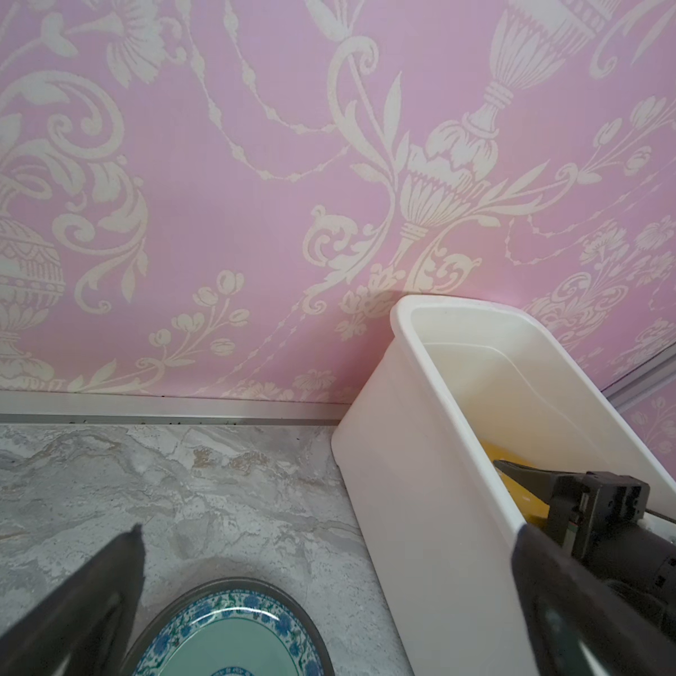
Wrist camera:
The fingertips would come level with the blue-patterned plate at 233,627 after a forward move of 10 centimeters.
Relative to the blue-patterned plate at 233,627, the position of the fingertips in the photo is higher.
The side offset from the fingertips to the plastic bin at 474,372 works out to 18 centimeters right.
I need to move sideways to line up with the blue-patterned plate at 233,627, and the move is 7 centimeters left.
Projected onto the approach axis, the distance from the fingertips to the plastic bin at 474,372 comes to 33 centimeters.
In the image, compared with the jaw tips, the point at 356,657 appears lower.
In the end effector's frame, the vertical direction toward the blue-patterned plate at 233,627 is down.
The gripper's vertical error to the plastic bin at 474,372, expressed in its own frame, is 16 centimeters down.
